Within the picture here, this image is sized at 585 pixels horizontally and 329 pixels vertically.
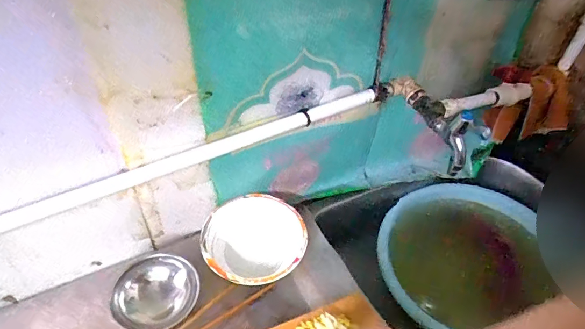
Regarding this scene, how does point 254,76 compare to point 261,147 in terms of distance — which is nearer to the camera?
point 254,76

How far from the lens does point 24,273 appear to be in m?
0.540

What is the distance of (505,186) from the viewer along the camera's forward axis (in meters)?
0.817

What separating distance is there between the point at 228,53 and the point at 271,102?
99 mm

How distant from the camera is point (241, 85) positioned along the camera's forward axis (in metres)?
0.503

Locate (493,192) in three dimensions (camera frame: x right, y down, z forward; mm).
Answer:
(414, 58, 812)

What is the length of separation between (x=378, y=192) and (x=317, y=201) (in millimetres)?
134

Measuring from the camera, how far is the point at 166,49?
17.25 inches

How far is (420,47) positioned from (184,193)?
52.3cm

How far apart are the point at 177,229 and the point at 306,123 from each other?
26.5 cm

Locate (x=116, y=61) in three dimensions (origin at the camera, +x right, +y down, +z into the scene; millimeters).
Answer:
(-190, -112, 425)

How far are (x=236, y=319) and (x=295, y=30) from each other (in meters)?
0.393

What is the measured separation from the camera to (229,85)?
1.630 feet

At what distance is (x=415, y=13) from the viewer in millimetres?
662

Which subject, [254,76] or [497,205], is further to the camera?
[497,205]

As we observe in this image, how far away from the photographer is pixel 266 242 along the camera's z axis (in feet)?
2.013

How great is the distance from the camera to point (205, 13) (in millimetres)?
429

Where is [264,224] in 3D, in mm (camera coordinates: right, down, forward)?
(-45, 95, 627)

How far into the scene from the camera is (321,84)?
55.9 centimetres

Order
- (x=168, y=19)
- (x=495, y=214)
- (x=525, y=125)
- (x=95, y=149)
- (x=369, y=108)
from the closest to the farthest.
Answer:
1. (x=168, y=19)
2. (x=95, y=149)
3. (x=369, y=108)
4. (x=525, y=125)
5. (x=495, y=214)

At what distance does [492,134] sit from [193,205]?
0.545m

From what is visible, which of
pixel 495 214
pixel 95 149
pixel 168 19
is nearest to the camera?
pixel 168 19
